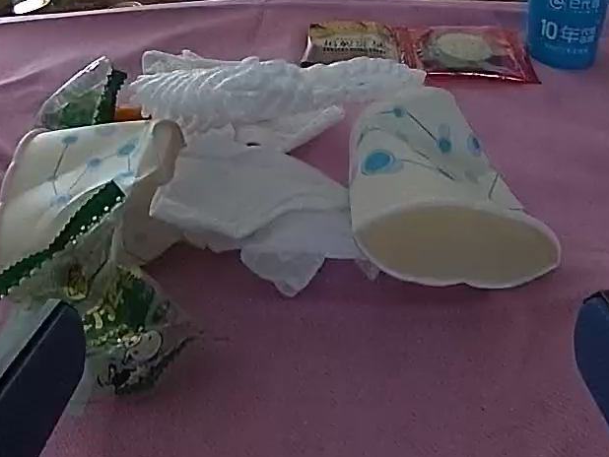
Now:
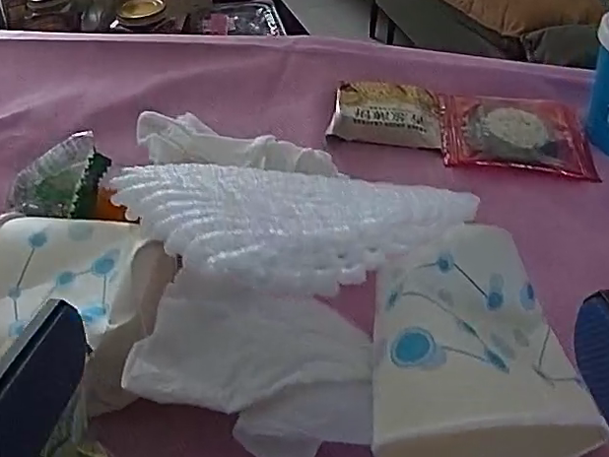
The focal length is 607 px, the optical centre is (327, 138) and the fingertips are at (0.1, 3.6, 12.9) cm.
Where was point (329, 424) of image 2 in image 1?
[319, 242]
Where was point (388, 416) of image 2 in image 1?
[363, 206]
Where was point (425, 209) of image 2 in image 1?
[377, 66]
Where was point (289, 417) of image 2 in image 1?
[285, 239]
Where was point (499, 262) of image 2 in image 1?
[445, 115]
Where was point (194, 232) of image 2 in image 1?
[202, 94]
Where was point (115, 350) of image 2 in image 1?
[143, 195]
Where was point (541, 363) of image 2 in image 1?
[490, 195]
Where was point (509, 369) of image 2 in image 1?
[459, 182]
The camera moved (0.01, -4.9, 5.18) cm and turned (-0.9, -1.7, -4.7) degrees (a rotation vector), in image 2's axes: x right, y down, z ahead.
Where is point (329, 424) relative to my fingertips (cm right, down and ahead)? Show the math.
Match in image 1: (319, 242)
Lens distortion: too large to triangulate
Depth by eye ≈ 16.0 cm
Right of the camera ≈ 0.1 cm
Down from the camera ≈ 8.2 cm
Offset = (right, down, depth) - fingertips = (0.1, 8.2, 16.0) - (0.1, 3.6, 12.9) = (0.0, 4.6, 3.1) cm
Is that point where the fingertips would close? no
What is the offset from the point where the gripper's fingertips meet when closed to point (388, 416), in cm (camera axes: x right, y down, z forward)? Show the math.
Match in image 1: (363, 206)
Lens distortion: too large to triangulate
Depth by eye ≈ 14.0 cm
Right of the camera ≈ 1.5 cm
Down from the camera ≈ 6.9 cm
Offset = (right, down, depth) - fingertips = (1.5, 6.9, 14.0) - (0.1, 3.6, 12.9) = (1.4, 3.3, 1.1) cm
Is that point where the fingertips would close? no
